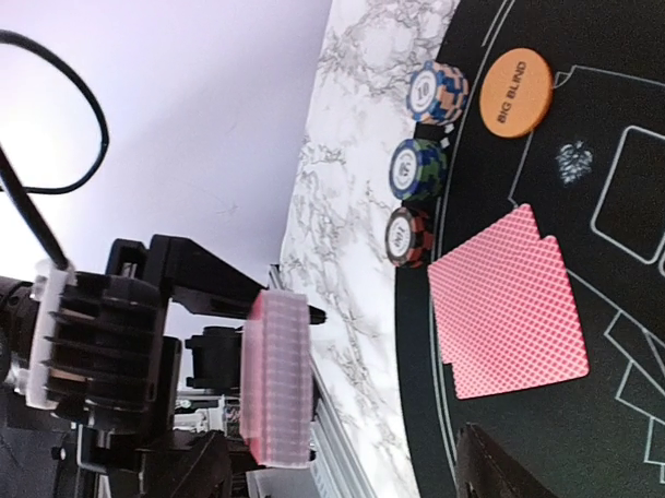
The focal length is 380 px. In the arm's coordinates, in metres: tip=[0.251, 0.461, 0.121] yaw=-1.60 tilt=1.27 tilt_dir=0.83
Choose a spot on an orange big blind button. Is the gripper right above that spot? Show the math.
Orange big blind button: pixel (518, 84)
Where the gripper would land: (569, 398)
Gap right in the image: about 0.002 m
Gap up in the image: about 0.150 m
Image right, in the arm's axes = (cos(yaw), sin(yaw)) = (cos(-1.60), sin(-1.60)) = (-0.029, -1.000)
Image up, in the arm's axes = (-sin(yaw), cos(yaw)) = (1.000, -0.029)
Move = gap right * image right + gap up * image up = 0.002 * (-0.029, -1.000) + 0.150 * (1.000, -0.029) = (0.150, -0.006) m
Target = tip + move = (0.251, 0.461) + (0.150, -0.006) = (0.401, 0.455) m
Distance to move = sqrt(0.150^2 + (-0.006)^2) = 0.150 m
Lined up (within 0.02 m)? 0.150 >= 0.02, so no
